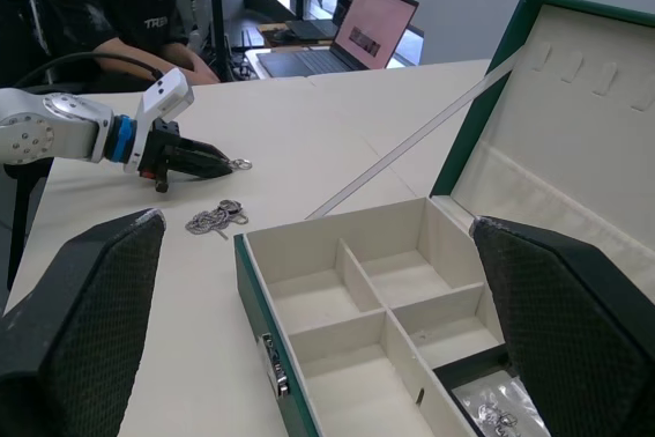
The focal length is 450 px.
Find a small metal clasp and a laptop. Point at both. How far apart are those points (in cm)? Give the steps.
Small metal clasp: pixel (270, 358), depth ≈ 25.1 cm
Laptop: pixel (379, 17), depth ≈ 115.7 cm
Difference in the image plane ≈ 59.5 cm
Depth difference = 115.7 - 25.1 = 90.6 cm
Total distance = √(difference in the image plane² + depth difference²) = √(59.5² + 90.6²) = 108.4 cm
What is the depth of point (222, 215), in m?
0.446
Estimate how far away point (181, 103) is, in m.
0.460
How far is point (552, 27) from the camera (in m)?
0.313
